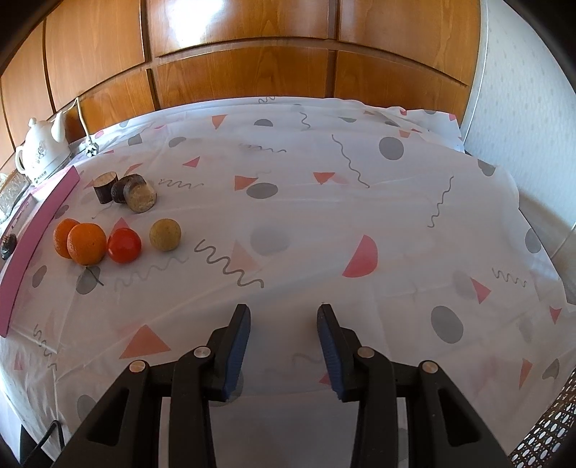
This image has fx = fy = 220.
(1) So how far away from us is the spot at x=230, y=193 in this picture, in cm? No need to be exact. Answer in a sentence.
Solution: Along the camera's viewing axis, the spot at x=230, y=193 is 20 centimetres out.
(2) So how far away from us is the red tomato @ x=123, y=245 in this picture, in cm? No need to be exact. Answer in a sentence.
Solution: Along the camera's viewing axis, the red tomato @ x=123, y=245 is 14 centimetres out.
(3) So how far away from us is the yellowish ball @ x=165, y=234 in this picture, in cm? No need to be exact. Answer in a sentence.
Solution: Along the camera's viewing axis, the yellowish ball @ x=165, y=234 is 15 centimetres out.
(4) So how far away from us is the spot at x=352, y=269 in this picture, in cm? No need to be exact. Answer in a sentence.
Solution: Along the camera's viewing axis, the spot at x=352, y=269 is 15 centimetres out.
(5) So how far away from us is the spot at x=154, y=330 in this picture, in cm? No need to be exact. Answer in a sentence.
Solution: Along the camera's viewing axis, the spot at x=154, y=330 is 11 centimetres out.
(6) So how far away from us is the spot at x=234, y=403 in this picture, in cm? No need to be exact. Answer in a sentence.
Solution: Along the camera's viewing axis, the spot at x=234, y=403 is 9 centimetres out.
